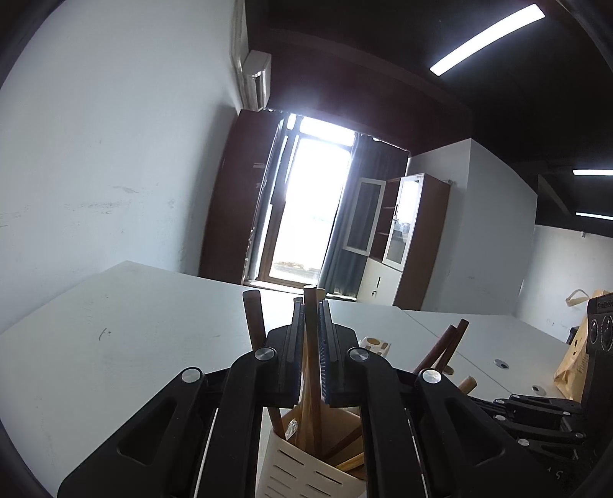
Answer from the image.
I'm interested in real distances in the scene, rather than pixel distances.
Estimate the distance that separates point (199, 315) and point (169, 207).
Answer:
98 cm.
Distance of point (393, 67) relative to point (342, 201)?
Answer:
199 cm.
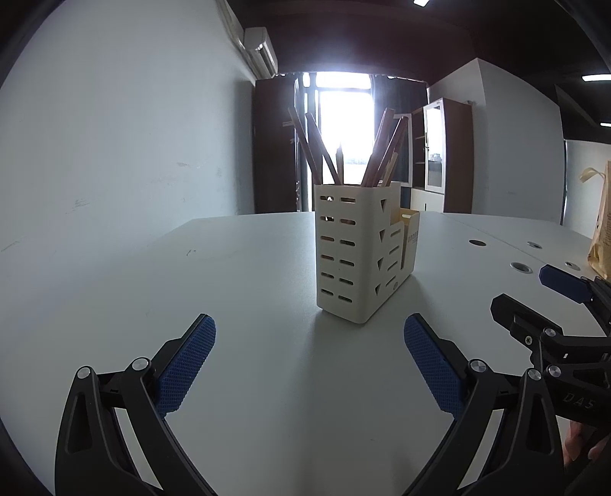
Estimate the distance that separates point (411, 395) and point (216, 201).
Answer:
156 cm.
Distance of point (285, 172) relative to point (224, 183)?
Answer:
91 cm.
